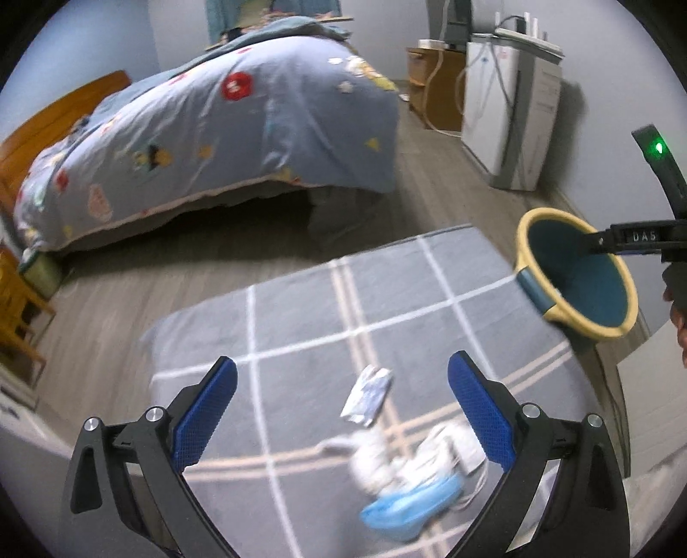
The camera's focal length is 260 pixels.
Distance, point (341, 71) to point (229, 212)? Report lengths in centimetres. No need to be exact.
roughly 64 centimetres
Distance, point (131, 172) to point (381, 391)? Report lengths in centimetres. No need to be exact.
roughly 84 centimetres
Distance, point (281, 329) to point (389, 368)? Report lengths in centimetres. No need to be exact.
roughly 13 centimetres
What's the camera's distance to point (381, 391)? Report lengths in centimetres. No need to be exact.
Roughly 24 centimetres from the viewpoint.
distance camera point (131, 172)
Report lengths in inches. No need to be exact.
Looks like 21 inches.
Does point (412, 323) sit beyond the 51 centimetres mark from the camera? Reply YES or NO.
NO.
